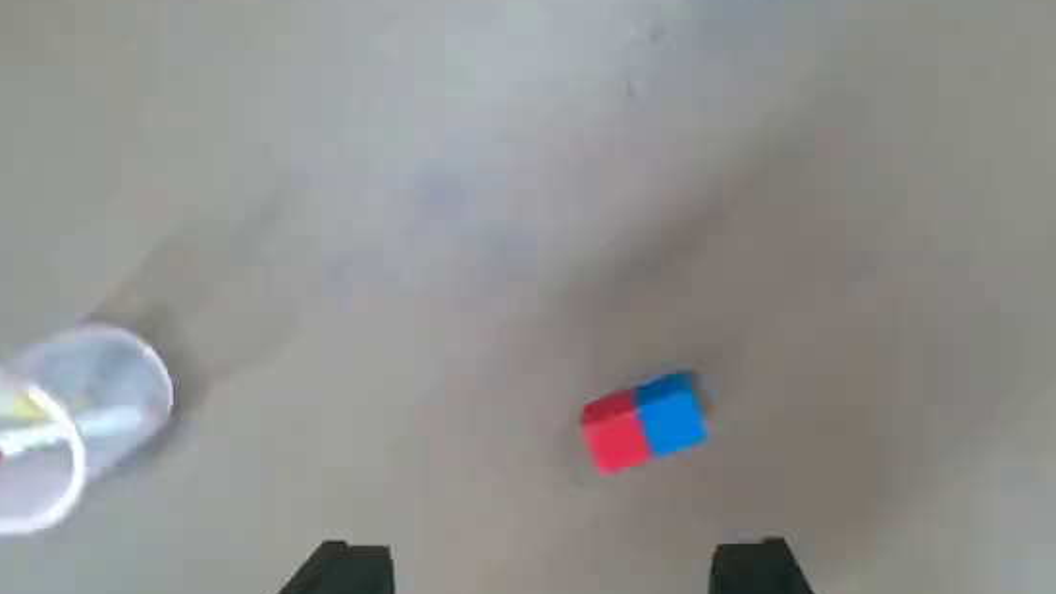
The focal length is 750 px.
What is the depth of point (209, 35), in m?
0.421
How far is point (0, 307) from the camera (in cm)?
45.9
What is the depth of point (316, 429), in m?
0.487
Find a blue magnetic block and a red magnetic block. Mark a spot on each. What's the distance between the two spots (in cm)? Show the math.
Blue magnetic block: pixel (671, 411), depth ≈ 45.1 cm
Red magnetic block: pixel (615, 432), depth ≈ 45.4 cm
Difference in the image plane ≈ 3.6 cm
Depth difference = 45.4 - 45.1 = 0.3 cm
Total distance = sqrt(difference in the image plane^2 + depth difference^2) = sqrt(3.6^2 + 0.3^2) = 3.6 cm
